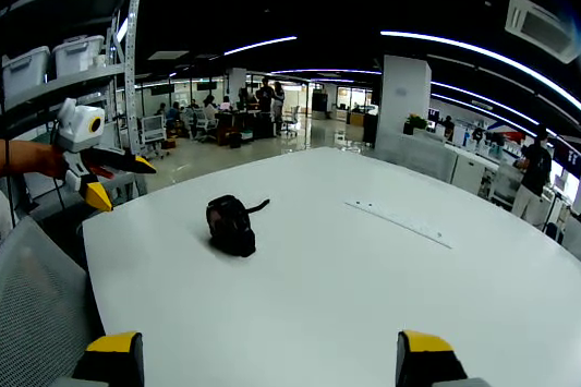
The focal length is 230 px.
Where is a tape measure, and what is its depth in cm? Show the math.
Position in the image: (230, 226)
Opposite edges: (231, 254), (238, 200)
Apparent size = sqrt((238 - 231)^2 + (254 - 200)^2) = 54 px
True size ≈ 9.2 cm
Distance from the camera = focal length * true size / apparent size = 230 * 9.2 / 54 = 39.2 cm
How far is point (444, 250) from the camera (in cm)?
39.1
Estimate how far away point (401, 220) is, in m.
0.494
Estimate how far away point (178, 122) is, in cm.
517.4
